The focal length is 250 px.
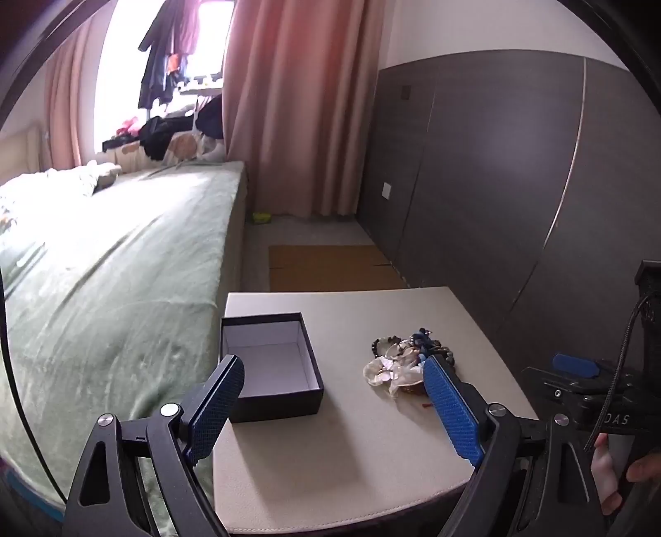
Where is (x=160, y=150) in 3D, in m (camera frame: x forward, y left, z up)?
(1.193, 1.112, 0.881)

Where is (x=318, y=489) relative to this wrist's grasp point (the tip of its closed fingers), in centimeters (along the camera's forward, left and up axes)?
(5.9, 1.3, -16.1)

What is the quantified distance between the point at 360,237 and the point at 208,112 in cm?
132.2

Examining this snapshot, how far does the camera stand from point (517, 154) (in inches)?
21.33

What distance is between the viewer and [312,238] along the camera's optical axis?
1.531m

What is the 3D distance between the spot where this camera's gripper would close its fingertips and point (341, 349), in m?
0.222

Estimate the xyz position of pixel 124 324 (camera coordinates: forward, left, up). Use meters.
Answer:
(0.303, 0.332, -0.059)

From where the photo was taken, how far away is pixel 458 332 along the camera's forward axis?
0.394 meters

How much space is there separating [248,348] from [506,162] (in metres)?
0.857

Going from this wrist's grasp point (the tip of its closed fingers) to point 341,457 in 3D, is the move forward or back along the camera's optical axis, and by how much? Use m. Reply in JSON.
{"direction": "forward", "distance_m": 0.091}

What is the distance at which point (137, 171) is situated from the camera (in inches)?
45.46

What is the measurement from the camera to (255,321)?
0.978 ft

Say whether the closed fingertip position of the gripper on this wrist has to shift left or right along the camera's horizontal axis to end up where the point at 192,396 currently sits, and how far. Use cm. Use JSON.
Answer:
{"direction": "left", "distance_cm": 5.1}

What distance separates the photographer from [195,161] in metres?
1.240

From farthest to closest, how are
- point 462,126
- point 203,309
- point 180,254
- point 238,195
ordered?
point 238,195, point 462,126, point 180,254, point 203,309

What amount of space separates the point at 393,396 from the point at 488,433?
24.7cm

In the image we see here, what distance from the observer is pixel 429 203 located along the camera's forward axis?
1016 millimetres

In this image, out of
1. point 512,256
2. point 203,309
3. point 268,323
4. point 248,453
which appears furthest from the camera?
point 512,256

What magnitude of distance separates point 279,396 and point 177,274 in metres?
0.350

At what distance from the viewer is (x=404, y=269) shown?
126.2 cm

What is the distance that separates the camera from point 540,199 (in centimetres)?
50.3

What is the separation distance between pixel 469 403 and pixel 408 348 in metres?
0.262

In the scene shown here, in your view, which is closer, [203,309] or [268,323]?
[268,323]

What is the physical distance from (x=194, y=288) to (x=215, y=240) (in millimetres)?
195

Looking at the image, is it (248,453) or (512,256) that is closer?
(248,453)

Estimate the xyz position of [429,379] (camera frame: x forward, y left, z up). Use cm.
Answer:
(10.4, -4.3, -4.2)

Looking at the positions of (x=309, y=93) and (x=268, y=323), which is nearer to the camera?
(x=268, y=323)
